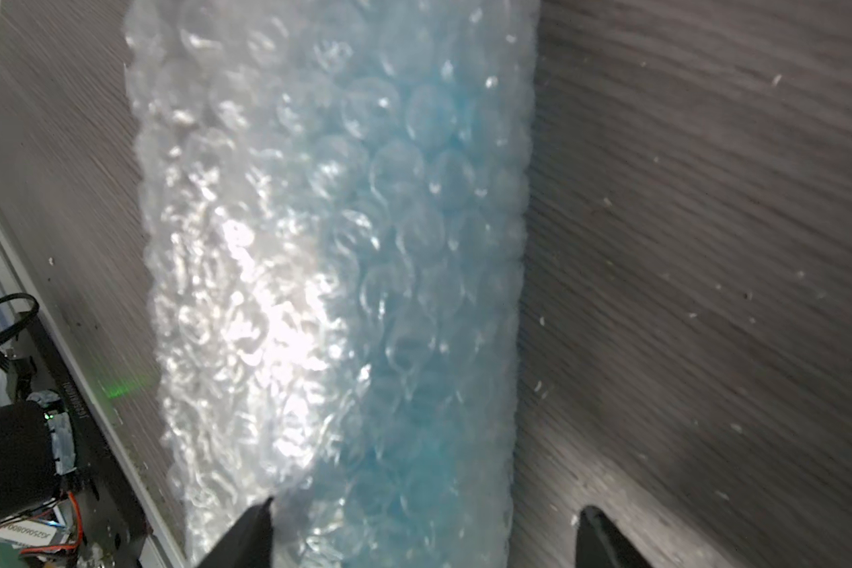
left/right + up/down from the gripper's centerline to the bubble wrap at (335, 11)
(in m) Answer: 0.016 to the left; 0.090 up
how far is the bubble wrap in front of gripper along the direction its pointing
(in m) Answer: 0.017
